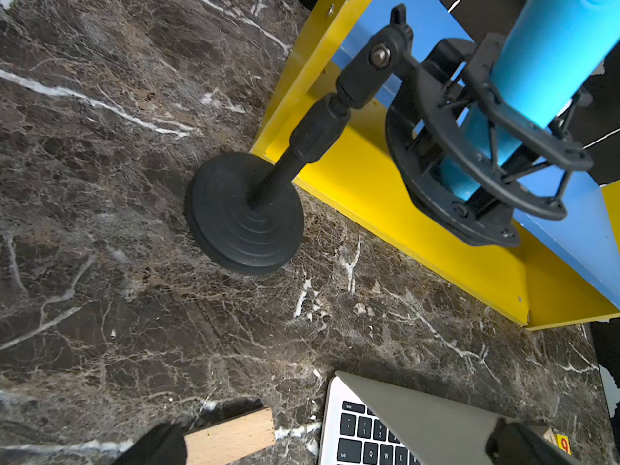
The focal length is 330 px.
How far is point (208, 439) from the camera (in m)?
0.221
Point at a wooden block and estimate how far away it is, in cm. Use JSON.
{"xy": [221, 444], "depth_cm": 22.4}
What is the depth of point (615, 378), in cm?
70.5
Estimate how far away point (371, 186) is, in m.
0.407
